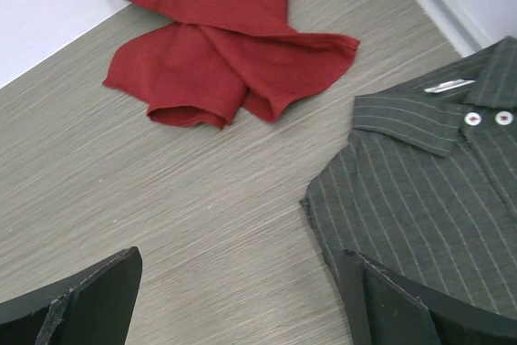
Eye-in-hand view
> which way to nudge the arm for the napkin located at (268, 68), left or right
For the napkin located at (268, 68), it's right.
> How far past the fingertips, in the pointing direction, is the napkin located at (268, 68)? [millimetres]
I'd say 302 millimetres.
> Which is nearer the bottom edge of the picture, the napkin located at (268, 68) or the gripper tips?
The gripper tips are nearer the bottom of the picture than the napkin located at (268, 68).
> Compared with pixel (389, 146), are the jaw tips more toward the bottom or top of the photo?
The jaw tips are closer to the bottom edge than pixel (389, 146).
